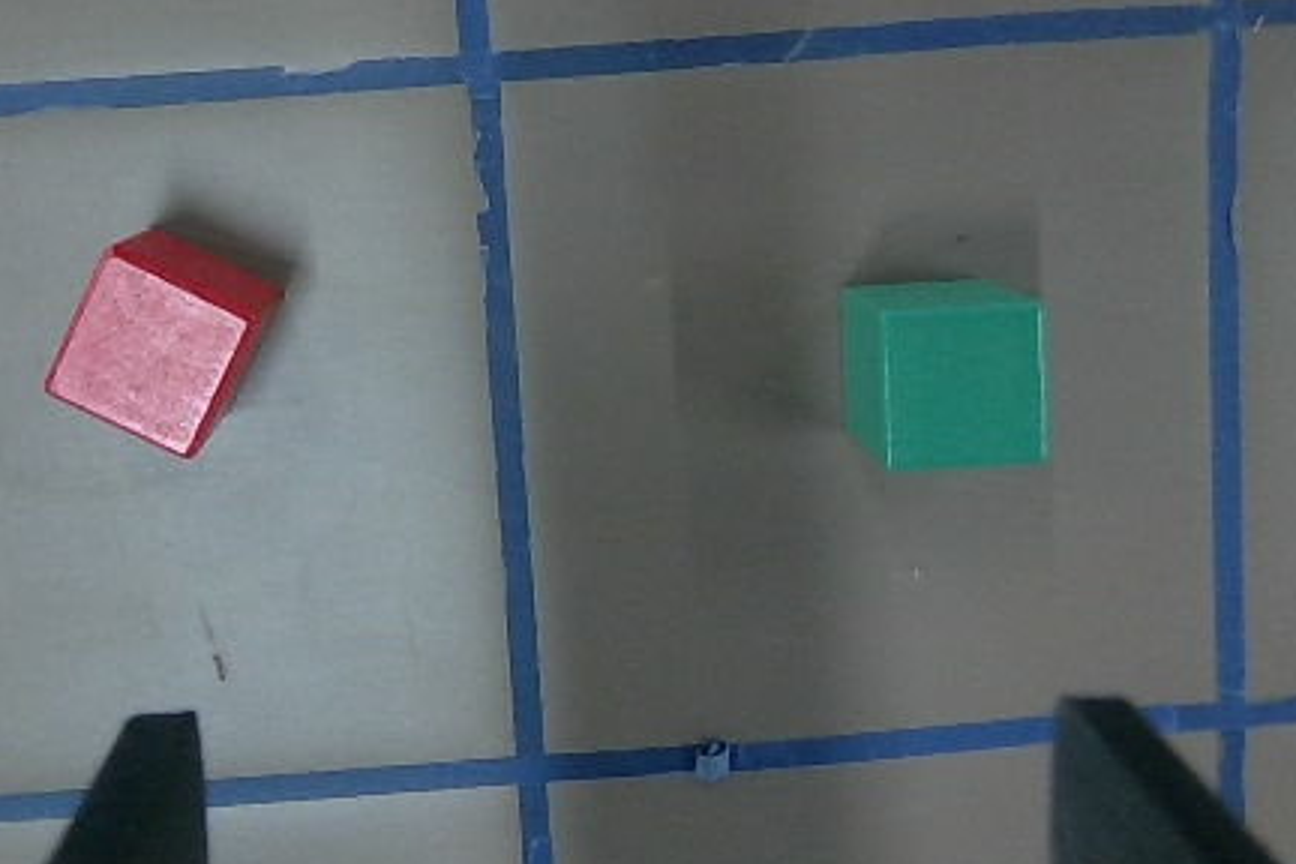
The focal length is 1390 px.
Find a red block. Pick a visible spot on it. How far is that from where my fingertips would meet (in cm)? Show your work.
Where the fingertips would meet: pixel (617, 735), depth ≈ 16.0 cm
Red block: pixel (172, 319), depth ≈ 40.6 cm
Ahead = object depth - fingertip depth = 40.6 - 16.0 = 24.6 cm
Right of the fingertips ≈ -11.1 cm
Down from the fingertips ≈ -3.3 cm
Distance = sqrt(ahead^2 + right^2 + down^2) = sqrt(24.6^2 + (-11.1)^2 + (-3.3)^2) = 27.2 cm
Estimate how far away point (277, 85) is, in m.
0.448
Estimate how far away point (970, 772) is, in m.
0.479
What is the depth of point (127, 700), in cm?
47.2
